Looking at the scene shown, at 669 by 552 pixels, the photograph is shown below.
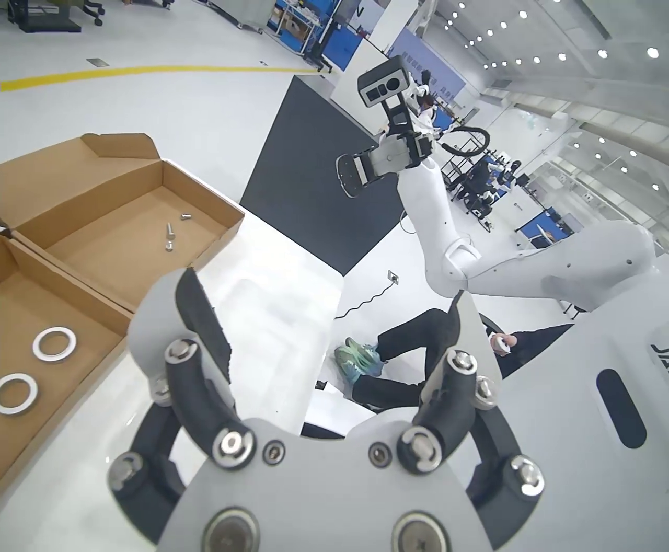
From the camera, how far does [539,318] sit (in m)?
3.705

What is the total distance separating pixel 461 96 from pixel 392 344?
7.741 m

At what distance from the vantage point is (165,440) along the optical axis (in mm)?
72

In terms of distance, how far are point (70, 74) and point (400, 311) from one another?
10.155 feet

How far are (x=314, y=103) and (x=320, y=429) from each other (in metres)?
1.208

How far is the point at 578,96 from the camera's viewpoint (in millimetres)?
4856

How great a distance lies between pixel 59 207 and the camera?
14.57 inches

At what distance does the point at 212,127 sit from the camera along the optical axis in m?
2.157

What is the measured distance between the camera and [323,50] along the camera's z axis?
192.82 inches

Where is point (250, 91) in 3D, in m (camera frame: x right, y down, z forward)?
(-0.942, -2.339, 3.011)

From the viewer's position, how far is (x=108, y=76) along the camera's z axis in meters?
1.797

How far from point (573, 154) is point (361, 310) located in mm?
7218

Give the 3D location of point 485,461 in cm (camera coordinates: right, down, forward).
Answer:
(4.8, 5.5, 7.1)

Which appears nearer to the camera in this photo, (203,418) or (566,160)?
(203,418)

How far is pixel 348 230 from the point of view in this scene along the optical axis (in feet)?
4.355

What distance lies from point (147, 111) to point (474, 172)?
5.582 meters

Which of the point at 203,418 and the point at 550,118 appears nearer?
the point at 203,418

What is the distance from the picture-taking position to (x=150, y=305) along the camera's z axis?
8.4cm

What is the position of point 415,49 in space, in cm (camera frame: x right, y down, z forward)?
(213.6, -547.9, 564.3)

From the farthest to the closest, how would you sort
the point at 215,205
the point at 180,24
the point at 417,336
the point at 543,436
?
the point at 180,24 → the point at 417,336 → the point at 215,205 → the point at 543,436

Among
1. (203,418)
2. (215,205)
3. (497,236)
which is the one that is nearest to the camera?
(203,418)

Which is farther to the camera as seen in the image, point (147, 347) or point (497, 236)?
point (497, 236)

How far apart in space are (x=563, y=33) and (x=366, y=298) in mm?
7404
